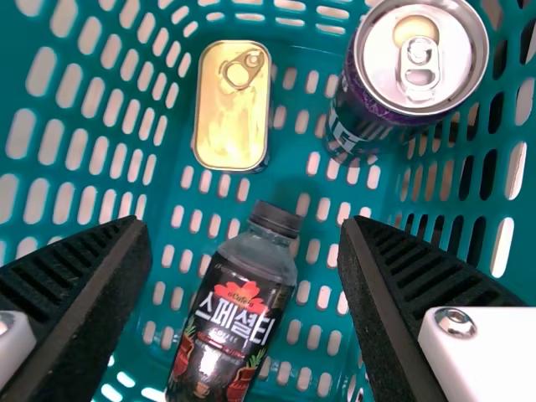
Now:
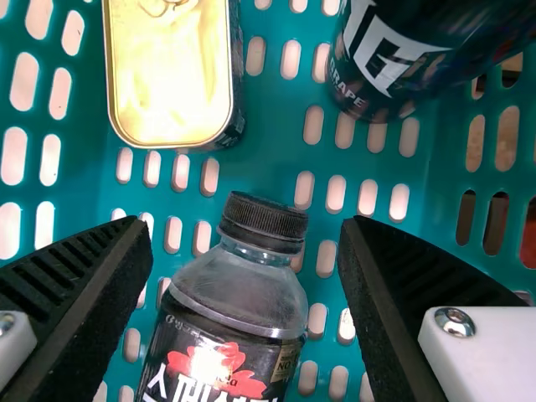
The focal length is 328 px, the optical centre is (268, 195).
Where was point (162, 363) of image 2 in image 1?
[211, 291]
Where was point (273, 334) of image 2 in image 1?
[276, 279]
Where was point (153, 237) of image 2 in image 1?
[200, 226]
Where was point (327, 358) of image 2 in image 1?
[307, 318]
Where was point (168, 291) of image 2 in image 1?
[217, 252]
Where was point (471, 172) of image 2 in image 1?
[402, 201]
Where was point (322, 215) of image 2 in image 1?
[313, 222]
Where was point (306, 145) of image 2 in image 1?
[306, 176]
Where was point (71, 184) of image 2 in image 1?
[155, 186]
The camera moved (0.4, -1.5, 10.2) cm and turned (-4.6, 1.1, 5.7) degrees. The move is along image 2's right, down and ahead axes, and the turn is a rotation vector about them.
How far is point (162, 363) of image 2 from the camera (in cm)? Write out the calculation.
Match in image 1: (211, 291)
Lens distortion: small
With the camera's turn undone = (211, 291) rotated by (4.6, -1.1, -5.7) degrees = (214, 269)
Shift in y = 269 - 363 = -94 px
Pixels from centre = 269 - 195 = 74 px
Depth = (focal length * move down - pixels from centre * move ahead) / shift = (328 * (-1.5) - 74 * 10.2) / (-94) = (-492 - 754.8) / (-94) = -1246.8 / (-94) = 13.3 cm
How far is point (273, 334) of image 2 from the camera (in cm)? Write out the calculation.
Match in image 1: (276, 279)
Lens distortion: small
With the camera's turn undone = (276, 279) rotated by (4.6, -1.1, -5.7) degrees = (276, 251)
Shift in y = 251 - 334 = -83 px
Pixels from centre = 251 - 195 = 56 px
Depth = (focal length * move down - pixels from centre * move ahead) / shift = (328 * (-1.5) - 56 * 10.2) / (-83) = (-492 - 571.2) / (-83) = -1063.2 / (-83) = 12.8 cm
